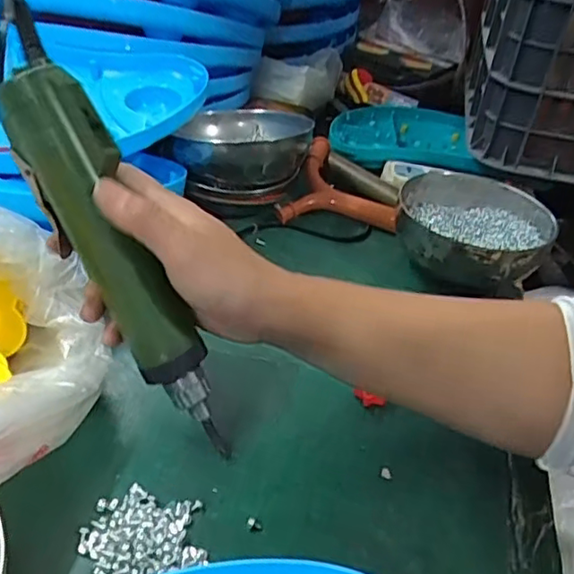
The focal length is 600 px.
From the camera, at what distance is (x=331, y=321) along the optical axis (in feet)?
1.131

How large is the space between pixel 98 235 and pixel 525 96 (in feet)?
1.338

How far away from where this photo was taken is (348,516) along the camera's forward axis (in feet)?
1.195

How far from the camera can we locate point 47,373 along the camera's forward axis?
1.148 feet

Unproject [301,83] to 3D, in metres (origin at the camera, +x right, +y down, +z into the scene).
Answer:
(0.015, -0.219, 0.644)

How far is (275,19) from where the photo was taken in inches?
24.03

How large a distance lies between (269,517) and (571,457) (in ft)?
0.580

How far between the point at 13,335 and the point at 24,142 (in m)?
0.153

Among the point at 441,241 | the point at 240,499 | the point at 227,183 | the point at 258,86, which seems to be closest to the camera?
the point at 240,499

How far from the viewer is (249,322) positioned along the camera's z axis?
34.1cm

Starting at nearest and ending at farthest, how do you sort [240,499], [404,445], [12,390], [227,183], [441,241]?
[12,390]
[240,499]
[404,445]
[441,241]
[227,183]

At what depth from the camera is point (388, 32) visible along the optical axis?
69.3 cm

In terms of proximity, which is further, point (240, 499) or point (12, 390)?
point (240, 499)

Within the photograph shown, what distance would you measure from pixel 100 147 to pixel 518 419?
28.2 centimetres

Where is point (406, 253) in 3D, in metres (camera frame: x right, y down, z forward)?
(0.111, -0.031, 0.559)

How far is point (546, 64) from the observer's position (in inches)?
22.00

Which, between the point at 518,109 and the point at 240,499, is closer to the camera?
the point at 240,499

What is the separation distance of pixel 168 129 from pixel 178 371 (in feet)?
0.858

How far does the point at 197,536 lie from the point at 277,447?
81mm

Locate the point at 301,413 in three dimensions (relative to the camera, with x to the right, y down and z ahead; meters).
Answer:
(0.010, 0.087, 0.418)

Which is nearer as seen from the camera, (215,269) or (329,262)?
(215,269)

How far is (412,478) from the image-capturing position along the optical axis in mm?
389

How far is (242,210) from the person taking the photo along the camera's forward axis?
0.574 m
